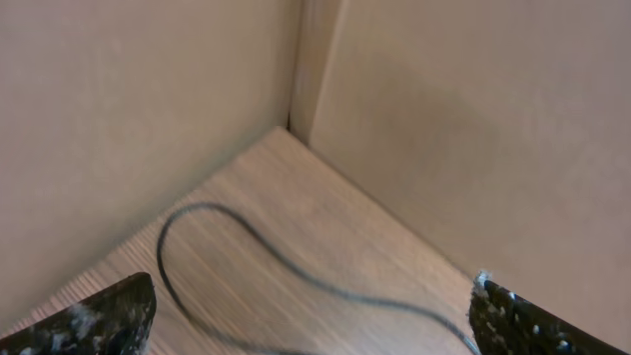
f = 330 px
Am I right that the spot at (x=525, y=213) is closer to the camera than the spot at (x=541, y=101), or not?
nope
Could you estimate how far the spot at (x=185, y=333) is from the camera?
Its depth is about 0.322 m.
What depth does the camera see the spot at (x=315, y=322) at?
Roughly 0.343 m.
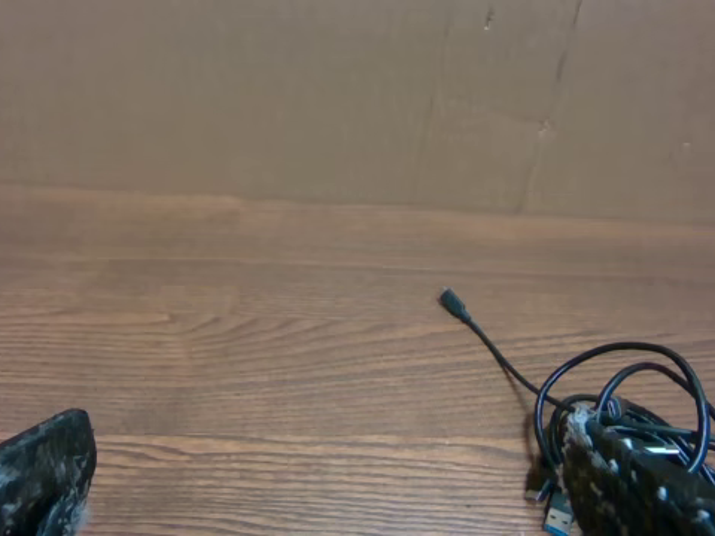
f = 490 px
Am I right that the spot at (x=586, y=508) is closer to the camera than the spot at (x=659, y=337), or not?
yep
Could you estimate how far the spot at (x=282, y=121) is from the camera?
Its depth is about 0.569 m.
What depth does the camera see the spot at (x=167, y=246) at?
Roughly 0.481 m.
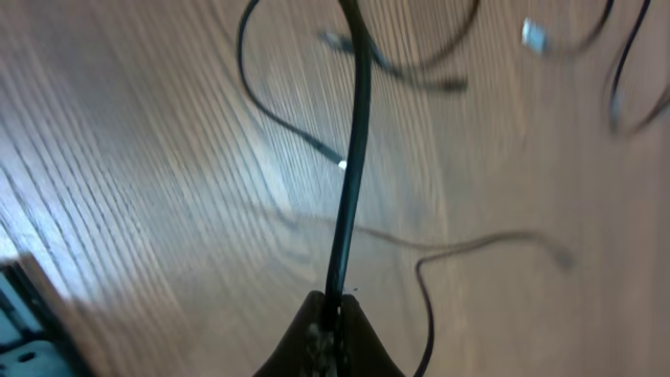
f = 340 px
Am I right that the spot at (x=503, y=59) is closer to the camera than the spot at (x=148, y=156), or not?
nope
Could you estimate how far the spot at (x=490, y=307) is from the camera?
Its depth is about 0.438 m.
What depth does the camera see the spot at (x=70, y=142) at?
Roughly 0.244 m.
